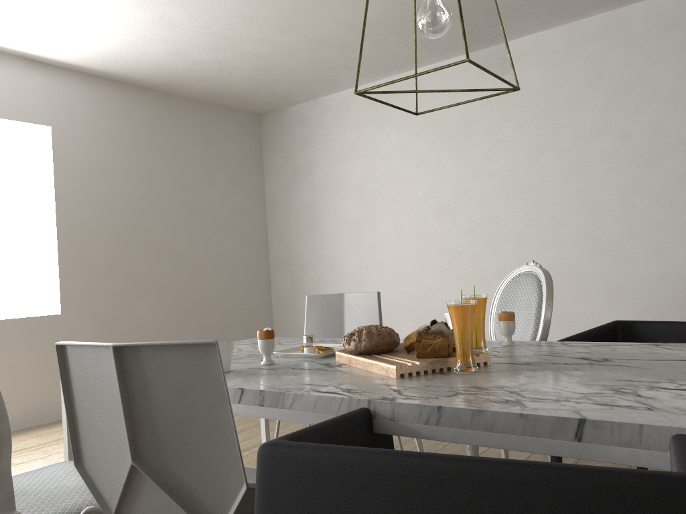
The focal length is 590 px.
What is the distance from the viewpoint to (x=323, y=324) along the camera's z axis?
2731mm

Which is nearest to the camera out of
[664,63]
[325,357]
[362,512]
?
[362,512]

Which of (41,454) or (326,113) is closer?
(41,454)

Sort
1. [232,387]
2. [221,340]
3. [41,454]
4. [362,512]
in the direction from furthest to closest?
[221,340], [41,454], [232,387], [362,512]

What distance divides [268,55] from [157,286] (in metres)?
1.92

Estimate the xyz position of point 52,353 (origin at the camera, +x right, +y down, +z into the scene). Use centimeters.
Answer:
(-190, 63, 389)

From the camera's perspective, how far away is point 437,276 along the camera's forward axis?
14.8 ft

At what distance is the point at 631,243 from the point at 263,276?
3.11 meters

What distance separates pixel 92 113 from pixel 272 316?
235 centimetres

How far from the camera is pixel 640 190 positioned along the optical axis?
3.66 m

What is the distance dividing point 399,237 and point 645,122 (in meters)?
1.89

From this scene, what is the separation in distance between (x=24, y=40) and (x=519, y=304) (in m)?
3.30

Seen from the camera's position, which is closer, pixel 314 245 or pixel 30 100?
pixel 30 100

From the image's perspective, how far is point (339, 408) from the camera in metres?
1.19

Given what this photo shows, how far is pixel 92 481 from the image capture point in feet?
3.56

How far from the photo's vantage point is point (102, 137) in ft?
14.0

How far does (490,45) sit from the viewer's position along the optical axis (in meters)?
1.41

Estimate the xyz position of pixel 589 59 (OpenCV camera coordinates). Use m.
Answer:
(1.59, -1.27, 3.83)

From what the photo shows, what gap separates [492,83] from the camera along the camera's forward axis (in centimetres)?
422

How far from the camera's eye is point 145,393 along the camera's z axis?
3.13 feet

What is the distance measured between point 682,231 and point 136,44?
354cm

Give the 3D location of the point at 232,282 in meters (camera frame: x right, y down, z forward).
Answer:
(-0.96, 0.22, 5.18)

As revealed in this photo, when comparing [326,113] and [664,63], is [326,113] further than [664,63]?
Yes
